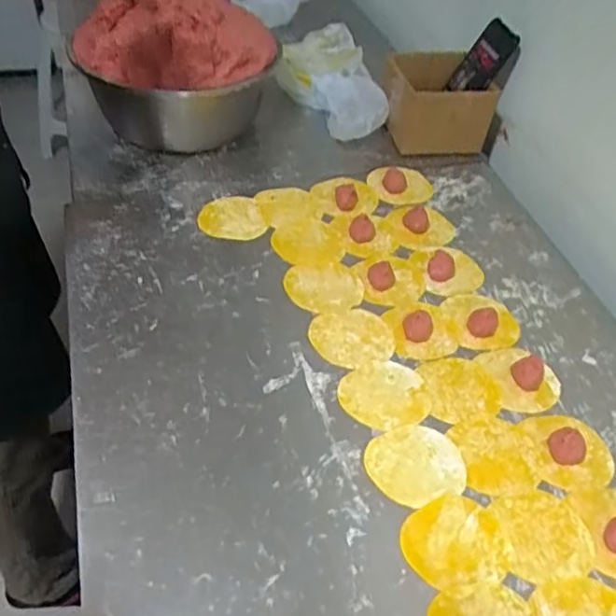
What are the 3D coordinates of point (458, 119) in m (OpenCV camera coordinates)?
(0.215, -0.269, 0.887)

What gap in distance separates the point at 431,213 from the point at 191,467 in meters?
0.455

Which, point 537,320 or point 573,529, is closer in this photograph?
point 573,529

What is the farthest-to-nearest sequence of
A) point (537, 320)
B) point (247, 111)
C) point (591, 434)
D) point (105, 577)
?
point (247, 111), point (537, 320), point (591, 434), point (105, 577)

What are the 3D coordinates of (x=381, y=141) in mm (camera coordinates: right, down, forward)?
(111, -252, 944)

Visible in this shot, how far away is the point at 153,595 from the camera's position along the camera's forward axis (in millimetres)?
476

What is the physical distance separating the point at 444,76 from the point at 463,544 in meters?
0.713

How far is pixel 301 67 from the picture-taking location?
97.2 centimetres

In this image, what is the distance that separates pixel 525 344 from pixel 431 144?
36.7cm

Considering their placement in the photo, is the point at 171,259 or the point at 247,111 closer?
the point at 171,259

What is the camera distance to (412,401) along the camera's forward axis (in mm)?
621

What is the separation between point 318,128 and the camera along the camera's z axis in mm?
945

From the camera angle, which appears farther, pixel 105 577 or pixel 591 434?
pixel 591 434

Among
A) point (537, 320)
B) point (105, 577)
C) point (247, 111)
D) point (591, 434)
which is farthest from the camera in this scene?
point (247, 111)

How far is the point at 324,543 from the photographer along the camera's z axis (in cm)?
51.7

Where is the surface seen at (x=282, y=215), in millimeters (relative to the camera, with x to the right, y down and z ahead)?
(-32, -117, 782)

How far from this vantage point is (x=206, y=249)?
0.739 m

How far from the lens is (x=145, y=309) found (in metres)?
0.665

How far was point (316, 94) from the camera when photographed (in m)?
0.923

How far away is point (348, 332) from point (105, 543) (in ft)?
1.031

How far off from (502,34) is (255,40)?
0.354m

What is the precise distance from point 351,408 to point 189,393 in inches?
6.25

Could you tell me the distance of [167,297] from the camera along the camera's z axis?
0.680 m
